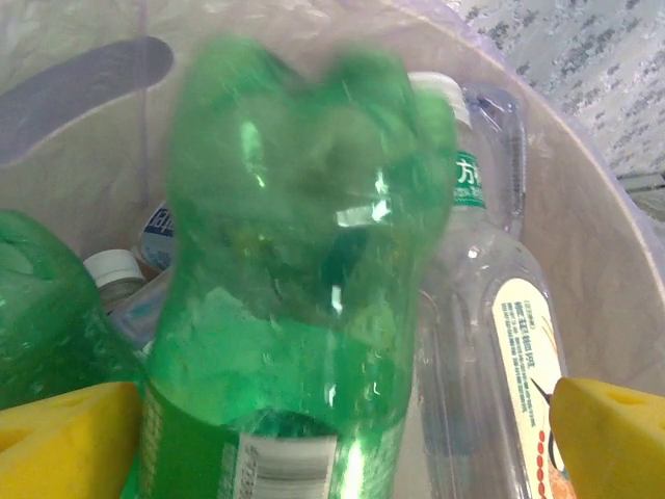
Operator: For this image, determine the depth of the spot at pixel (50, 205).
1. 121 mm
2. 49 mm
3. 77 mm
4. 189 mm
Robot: 4
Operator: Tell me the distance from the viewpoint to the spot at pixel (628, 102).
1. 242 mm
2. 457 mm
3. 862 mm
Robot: 2
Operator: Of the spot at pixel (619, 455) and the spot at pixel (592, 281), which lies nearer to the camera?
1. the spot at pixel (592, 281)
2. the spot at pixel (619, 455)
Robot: 2
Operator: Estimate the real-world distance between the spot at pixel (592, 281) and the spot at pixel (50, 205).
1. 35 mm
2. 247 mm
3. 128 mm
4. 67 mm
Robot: 2
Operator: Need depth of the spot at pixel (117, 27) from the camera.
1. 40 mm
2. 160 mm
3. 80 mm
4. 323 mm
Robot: 2
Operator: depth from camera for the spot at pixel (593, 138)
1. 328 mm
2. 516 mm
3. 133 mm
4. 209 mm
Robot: 2
